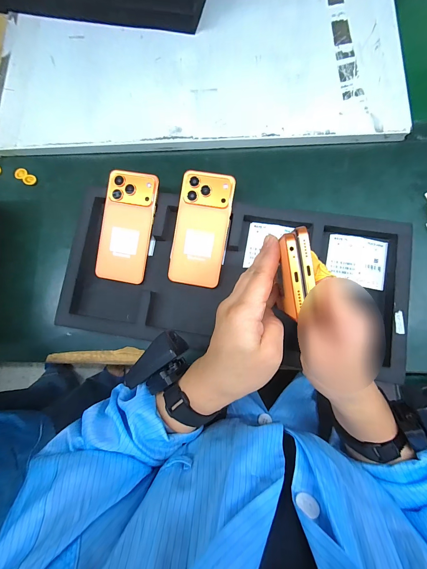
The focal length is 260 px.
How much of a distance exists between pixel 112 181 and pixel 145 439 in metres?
0.35

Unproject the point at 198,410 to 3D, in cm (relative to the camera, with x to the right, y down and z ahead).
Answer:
(-1.4, 12.0, 24.8)

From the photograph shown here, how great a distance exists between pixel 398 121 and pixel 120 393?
546 mm

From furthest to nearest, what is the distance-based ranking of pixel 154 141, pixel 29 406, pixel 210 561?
1. pixel 29 406
2. pixel 154 141
3. pixel 210 561

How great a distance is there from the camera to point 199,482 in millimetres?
228

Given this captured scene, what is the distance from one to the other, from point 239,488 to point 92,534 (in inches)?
4.51

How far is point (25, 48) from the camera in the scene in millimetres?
482

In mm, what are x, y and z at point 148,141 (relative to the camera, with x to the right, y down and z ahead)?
(-106, -235, 428)

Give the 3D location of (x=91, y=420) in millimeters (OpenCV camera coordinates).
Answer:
(-134, 149, 286)

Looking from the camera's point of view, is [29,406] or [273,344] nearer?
[273,344]

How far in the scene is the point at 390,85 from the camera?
41.2 centimetres

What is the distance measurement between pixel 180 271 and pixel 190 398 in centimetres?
19.2

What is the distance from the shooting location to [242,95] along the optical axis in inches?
17.01

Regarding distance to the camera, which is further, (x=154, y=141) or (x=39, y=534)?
(x=154, y=141)

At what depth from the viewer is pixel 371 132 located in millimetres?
400

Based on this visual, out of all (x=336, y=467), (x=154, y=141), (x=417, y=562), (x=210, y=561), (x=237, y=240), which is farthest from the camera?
(x=154, y=141)

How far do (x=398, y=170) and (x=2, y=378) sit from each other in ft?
4.96

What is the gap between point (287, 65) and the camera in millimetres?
436

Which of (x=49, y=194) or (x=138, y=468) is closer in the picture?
(x=138, y=468)

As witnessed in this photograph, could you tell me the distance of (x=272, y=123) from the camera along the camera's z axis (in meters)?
0.42

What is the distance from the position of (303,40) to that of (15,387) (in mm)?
1480

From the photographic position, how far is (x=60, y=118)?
0.45 metres

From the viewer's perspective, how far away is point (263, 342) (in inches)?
8.87
